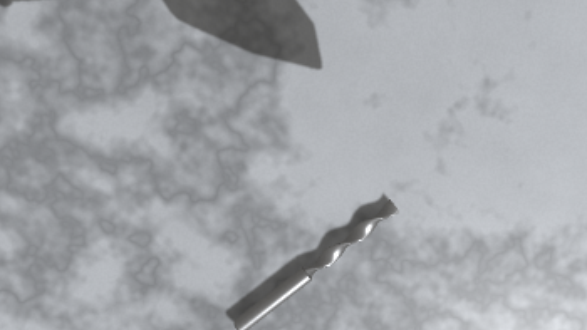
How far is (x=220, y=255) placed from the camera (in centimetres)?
17.4

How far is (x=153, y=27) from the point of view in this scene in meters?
0.167

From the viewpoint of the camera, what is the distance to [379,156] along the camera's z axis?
0.173 meters

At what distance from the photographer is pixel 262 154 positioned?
17.2 centimetres

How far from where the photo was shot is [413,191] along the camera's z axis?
0.175m

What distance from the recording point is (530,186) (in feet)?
0.580

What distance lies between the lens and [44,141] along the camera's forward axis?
0.552 feet

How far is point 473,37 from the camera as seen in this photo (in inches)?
6.74

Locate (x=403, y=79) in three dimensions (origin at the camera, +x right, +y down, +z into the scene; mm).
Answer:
(33, -25, 171)

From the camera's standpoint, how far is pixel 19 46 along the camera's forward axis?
0.543ft
